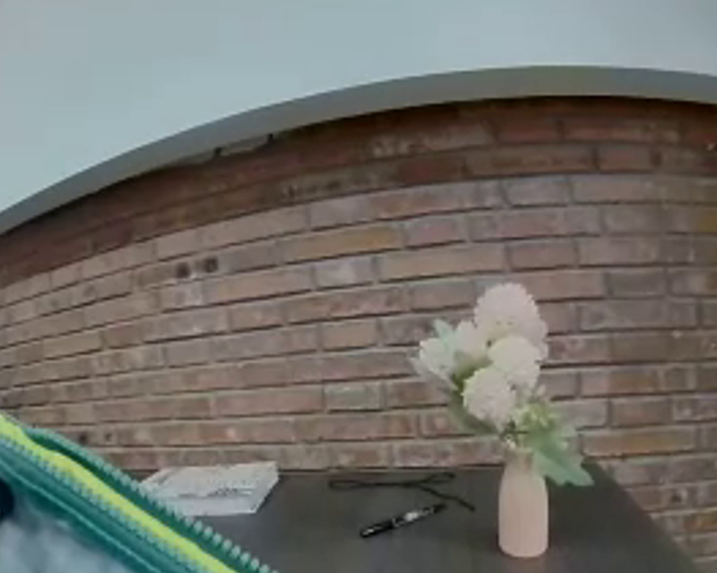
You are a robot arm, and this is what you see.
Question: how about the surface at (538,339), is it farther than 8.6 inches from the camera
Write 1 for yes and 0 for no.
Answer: 1

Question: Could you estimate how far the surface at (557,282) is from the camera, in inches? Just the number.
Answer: 27.5

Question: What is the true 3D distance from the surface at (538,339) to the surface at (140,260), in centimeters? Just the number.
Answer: 86.9

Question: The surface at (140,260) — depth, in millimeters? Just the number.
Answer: 912

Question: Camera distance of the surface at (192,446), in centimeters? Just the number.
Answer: 83.7

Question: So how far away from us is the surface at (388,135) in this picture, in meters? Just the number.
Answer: 0.800

